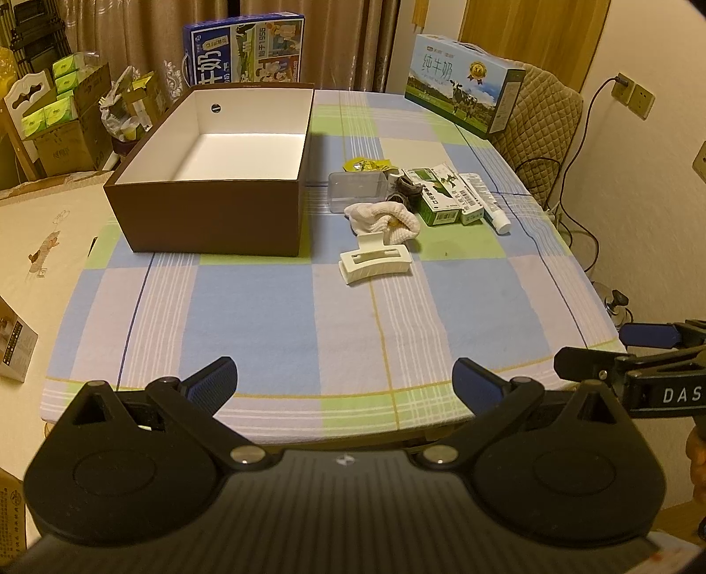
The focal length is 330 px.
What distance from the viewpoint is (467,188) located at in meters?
0.505

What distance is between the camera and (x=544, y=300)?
41.1 centimetres

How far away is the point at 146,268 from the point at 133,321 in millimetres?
82

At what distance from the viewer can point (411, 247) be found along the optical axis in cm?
45.1

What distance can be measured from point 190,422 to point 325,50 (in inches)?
72.80

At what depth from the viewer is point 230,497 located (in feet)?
0.151

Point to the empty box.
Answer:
(212, 177)

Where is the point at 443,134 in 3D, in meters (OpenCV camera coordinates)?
(0.232, -0.344, 0.703)

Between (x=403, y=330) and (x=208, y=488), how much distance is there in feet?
1.073

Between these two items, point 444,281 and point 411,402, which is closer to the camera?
point 411,402

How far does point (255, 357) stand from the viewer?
12.70 inches

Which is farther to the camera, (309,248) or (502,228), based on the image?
(502,228)

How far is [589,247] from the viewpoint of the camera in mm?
878

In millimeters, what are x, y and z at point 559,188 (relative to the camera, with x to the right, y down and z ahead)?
(793, -339, 1002)

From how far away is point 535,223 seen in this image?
20.97 inches

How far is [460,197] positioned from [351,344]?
0.309 meters

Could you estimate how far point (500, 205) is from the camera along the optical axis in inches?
21.67

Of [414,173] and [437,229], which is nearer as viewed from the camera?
[437,229]
